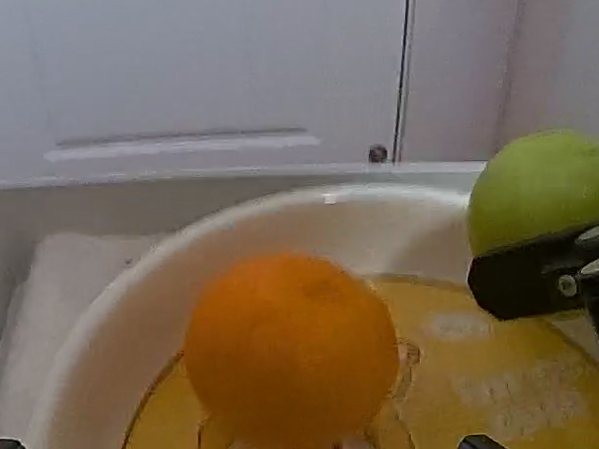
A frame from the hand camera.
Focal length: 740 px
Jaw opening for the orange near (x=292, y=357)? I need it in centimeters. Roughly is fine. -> about 6 cm
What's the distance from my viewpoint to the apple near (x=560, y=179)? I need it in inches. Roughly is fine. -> about 7 in
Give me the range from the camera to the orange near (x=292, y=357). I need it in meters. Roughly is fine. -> about 0.18 m
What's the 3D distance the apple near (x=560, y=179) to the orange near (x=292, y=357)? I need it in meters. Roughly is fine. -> about 0.08 m
